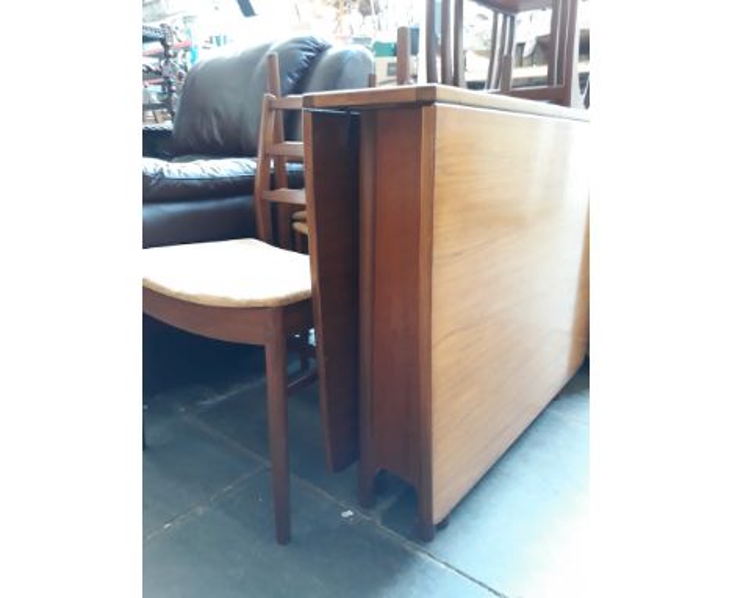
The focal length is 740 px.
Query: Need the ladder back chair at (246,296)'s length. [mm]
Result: 820 mm
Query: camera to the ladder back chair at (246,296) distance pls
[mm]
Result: 1184 mm
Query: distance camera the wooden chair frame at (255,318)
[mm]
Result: 1199 mm
